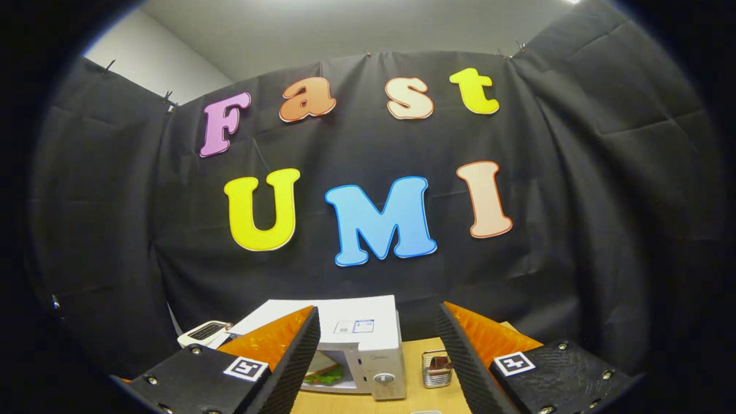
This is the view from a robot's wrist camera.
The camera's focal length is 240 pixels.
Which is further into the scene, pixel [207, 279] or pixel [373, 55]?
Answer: Pixel [373, 55]
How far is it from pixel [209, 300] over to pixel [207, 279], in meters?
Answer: 0.106 m
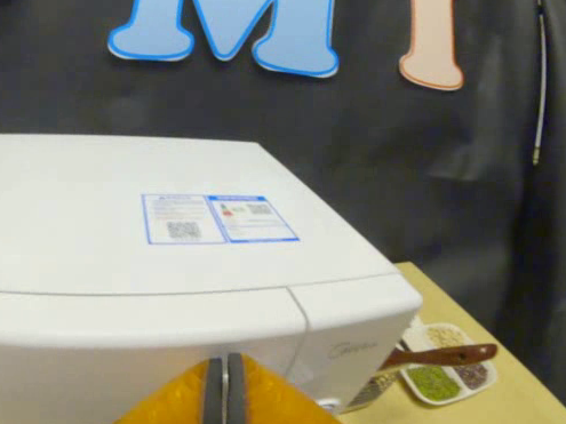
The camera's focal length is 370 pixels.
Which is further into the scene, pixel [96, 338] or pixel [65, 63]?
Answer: Pixel [65, 63]
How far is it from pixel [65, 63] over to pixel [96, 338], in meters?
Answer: 0.438 m
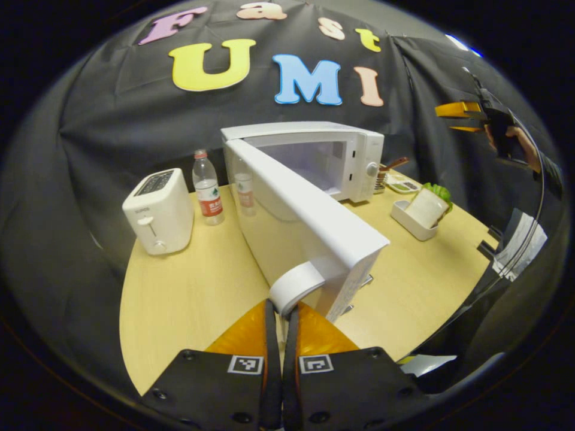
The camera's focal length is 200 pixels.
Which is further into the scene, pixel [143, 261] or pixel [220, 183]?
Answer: Pixel [220, 183]
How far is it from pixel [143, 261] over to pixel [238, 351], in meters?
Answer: 0.480 m
